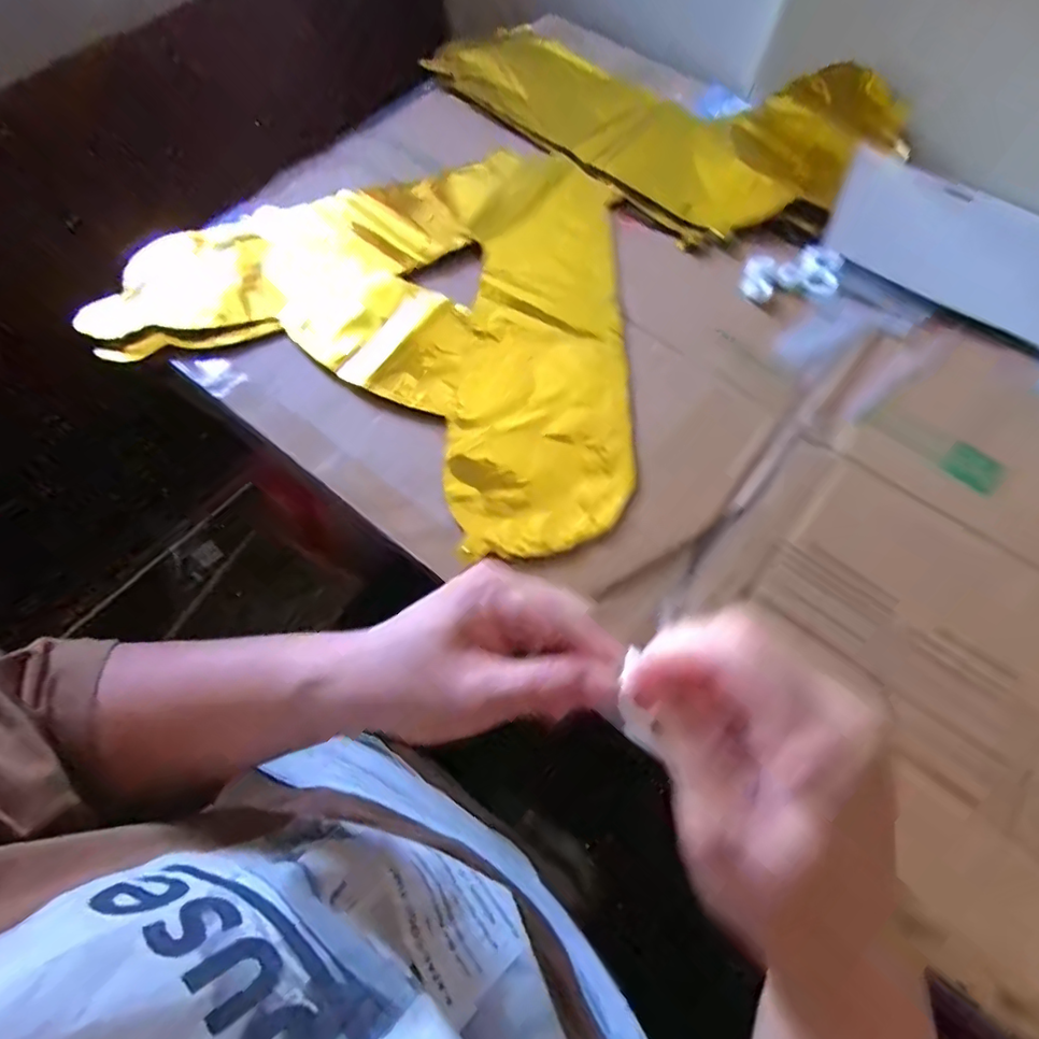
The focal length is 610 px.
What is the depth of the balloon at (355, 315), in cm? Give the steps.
Edges: (73, 326), (623, 326)
Physical size: about 42.6 cm
Apparent size = 623 - 73 = 550 px
Depth = focal length * physical size / apparent size = 610 * 42.6 / 550 = 47.2 cm
